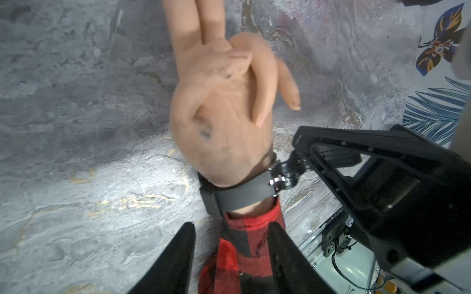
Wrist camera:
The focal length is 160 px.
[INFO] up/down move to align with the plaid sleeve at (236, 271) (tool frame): 9 cm down
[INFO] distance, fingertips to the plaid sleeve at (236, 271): 9 cm
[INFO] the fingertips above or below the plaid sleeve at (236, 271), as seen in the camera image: above
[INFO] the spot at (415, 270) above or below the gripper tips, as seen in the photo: below
